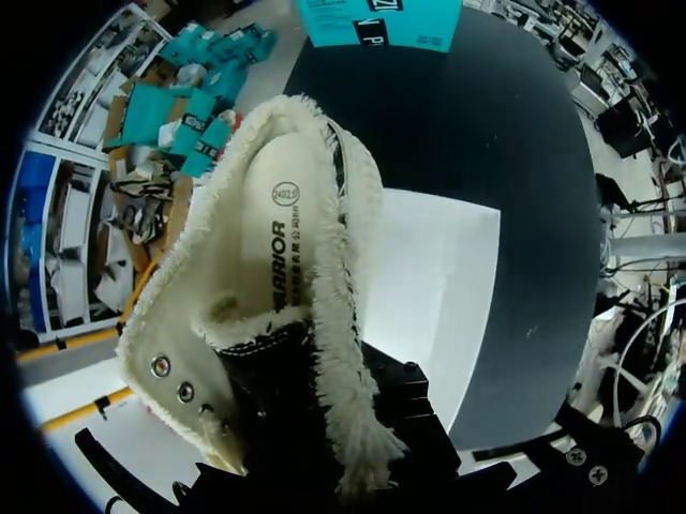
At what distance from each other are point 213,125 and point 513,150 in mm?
1282

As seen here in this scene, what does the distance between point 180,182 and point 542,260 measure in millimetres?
1722

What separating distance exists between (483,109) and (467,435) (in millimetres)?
586

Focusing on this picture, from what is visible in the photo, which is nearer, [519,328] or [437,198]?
[437,198]

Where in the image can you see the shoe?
(269, 375)

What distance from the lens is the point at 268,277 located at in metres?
0.114

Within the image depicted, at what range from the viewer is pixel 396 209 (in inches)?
6.51

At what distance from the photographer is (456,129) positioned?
0.285 meters

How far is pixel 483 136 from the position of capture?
0.914 ft

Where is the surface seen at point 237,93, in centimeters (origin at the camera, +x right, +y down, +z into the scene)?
(-79.1, -119.6, 111.6)

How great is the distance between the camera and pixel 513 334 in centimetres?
27.6

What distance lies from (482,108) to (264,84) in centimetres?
154.8

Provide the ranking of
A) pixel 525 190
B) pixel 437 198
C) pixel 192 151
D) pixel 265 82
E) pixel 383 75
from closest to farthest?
pixel 437 198 < pixel 525 190 < pixel 383 75 < pixel 192 151 < pixel 265 82

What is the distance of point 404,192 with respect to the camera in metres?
0.164

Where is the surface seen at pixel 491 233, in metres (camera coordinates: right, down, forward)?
(0.114, -0.023, 0.156)

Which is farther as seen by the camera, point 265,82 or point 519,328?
point 265,82

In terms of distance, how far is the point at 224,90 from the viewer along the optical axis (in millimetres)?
919

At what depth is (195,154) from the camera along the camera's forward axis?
0.883 m
